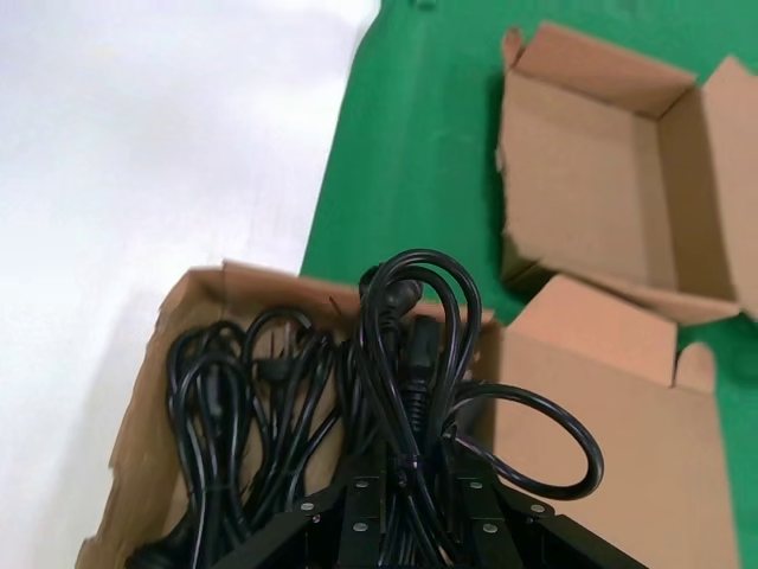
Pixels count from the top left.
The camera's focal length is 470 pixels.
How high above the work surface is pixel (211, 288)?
Approximately 2.4 centimetres
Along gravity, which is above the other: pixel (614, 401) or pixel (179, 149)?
Pixel (614, 401)
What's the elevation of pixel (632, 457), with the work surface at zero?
Approximately 2.3 centimetres
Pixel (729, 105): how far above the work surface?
Approximately 4.2 centimetres
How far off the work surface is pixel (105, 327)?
Approximately 0.0 centimetres
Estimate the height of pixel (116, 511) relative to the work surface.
Approximately 3.6 centimetres
